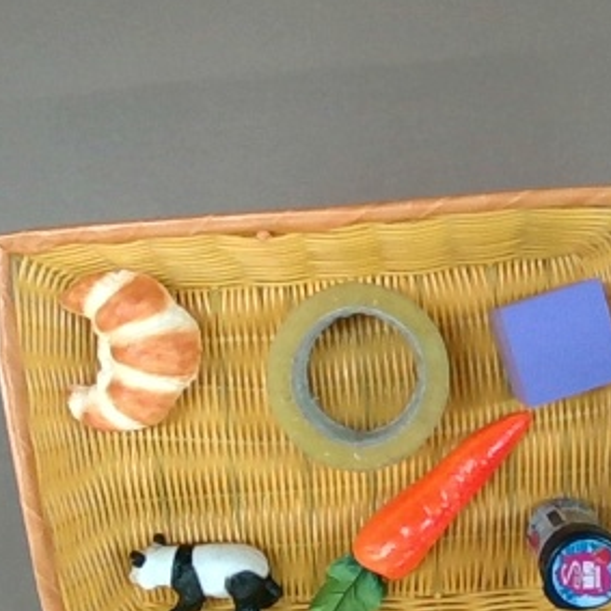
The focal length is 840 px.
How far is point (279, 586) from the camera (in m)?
0.56
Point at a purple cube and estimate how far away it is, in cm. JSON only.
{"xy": [555, 337], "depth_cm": 48.3}
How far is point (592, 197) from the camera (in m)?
0.48
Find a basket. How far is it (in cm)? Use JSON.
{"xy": [214, 473], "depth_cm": 55.6}
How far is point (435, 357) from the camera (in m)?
0.50
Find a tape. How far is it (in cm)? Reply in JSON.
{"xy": [329, 441], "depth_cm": 50.3}
